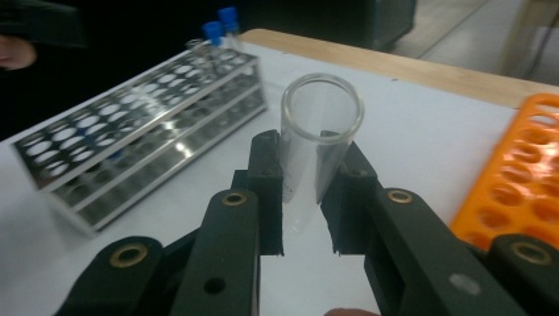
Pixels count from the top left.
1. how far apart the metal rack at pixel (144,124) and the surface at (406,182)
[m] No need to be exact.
0.25
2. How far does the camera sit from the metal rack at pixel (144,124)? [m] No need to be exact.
0.27
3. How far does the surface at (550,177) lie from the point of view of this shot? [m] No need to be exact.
0.19
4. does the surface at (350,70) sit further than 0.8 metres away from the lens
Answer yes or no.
No
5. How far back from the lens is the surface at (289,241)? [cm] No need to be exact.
24
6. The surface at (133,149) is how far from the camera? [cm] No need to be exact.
29
